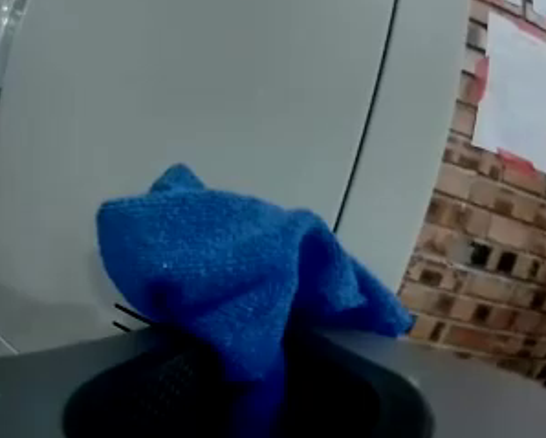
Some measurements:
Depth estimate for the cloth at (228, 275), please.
7.9 centimetres.
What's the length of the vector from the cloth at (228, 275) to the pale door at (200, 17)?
10.1 centimetres.
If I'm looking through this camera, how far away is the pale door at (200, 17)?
9.3 centimetres.
